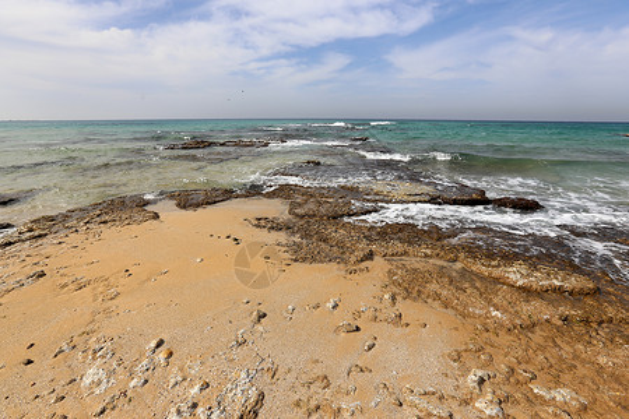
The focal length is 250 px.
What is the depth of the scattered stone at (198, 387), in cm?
296.5
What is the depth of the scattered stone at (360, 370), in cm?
323.6
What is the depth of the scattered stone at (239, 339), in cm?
364.1
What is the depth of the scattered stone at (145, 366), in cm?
321.4
